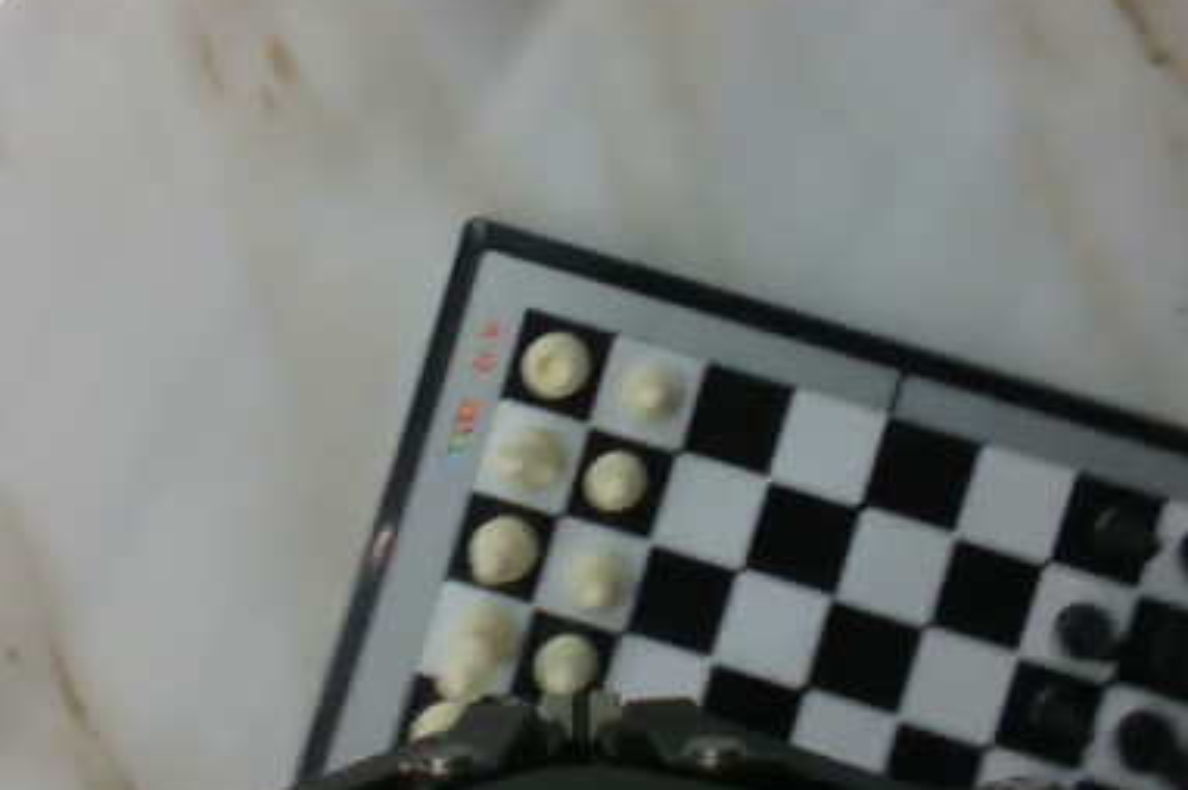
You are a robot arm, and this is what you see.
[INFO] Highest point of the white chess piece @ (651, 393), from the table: 0.021 m.
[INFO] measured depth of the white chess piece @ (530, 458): 0.322 m.
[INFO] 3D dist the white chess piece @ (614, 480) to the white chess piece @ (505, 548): 0.030 m.
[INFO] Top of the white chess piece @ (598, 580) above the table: 0.020 m.
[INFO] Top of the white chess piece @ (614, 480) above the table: 0.021 m.
